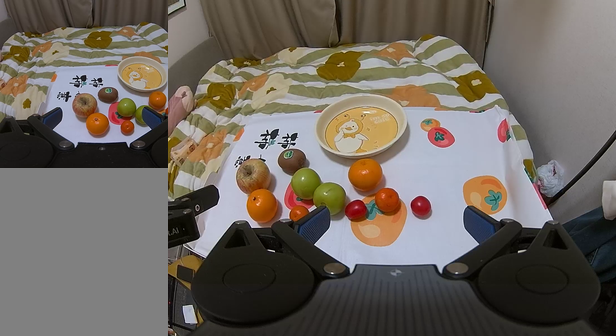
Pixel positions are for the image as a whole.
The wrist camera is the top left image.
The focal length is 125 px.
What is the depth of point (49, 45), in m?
1.091
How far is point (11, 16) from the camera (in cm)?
120.5
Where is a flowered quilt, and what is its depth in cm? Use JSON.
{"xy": [70, 47], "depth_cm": 103.2}
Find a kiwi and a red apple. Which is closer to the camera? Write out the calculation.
Kiwi: at (107, 94), depth ≈ 38.8 cm
Red apple: at (84, 105), depth ≈ 33.5 cm
Depths: 33.5 < 38.8
Answer: red apple
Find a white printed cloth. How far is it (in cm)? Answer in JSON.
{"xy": [137, 134], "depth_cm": 31.6}
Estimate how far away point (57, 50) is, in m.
1.038
